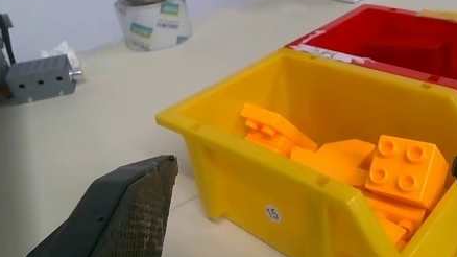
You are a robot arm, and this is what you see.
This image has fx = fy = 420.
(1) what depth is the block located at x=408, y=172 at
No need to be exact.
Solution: About 211 mm
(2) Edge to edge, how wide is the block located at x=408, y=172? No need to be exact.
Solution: About 41 mm
